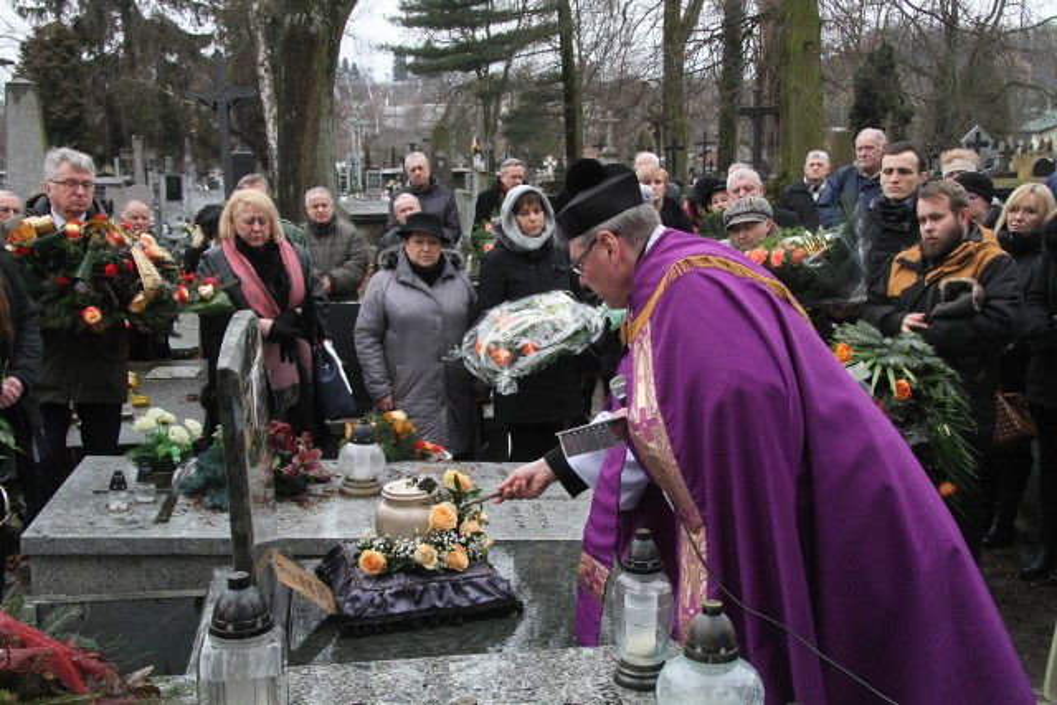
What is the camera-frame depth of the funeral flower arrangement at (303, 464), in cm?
531.2
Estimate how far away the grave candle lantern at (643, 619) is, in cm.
276.0
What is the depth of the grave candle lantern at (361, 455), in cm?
530.5
